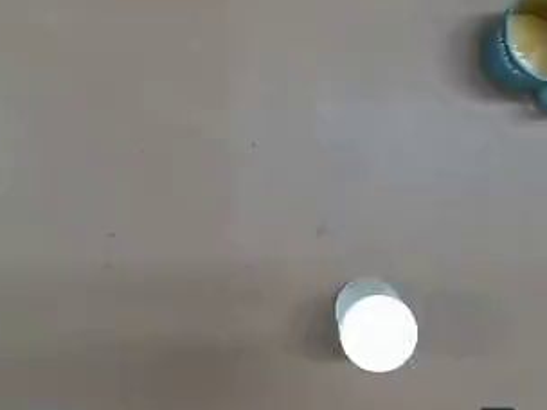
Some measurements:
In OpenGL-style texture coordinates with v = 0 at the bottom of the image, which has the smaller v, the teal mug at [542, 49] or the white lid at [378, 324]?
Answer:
The white lid.
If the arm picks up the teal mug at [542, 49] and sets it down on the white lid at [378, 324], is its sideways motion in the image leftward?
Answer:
Yes.
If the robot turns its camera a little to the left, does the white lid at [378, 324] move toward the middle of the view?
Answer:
No.
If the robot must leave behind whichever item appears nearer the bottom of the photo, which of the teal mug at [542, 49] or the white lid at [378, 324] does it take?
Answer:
The teal mug.
